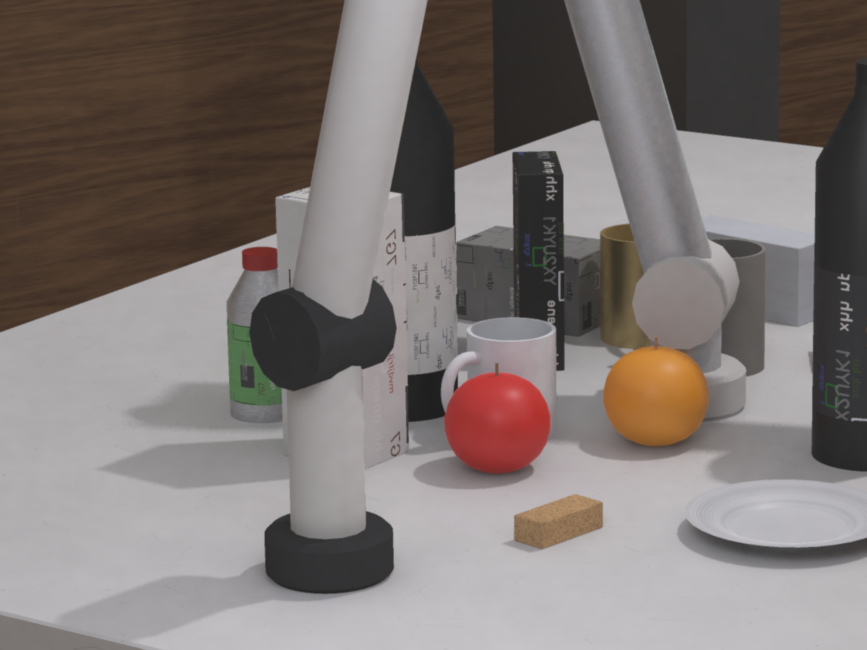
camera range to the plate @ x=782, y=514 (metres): 2.39
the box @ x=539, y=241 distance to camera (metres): 2.74
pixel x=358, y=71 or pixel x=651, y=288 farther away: pixel x=651, y=288
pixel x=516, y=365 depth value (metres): 2.55
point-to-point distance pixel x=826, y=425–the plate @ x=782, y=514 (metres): 0.14
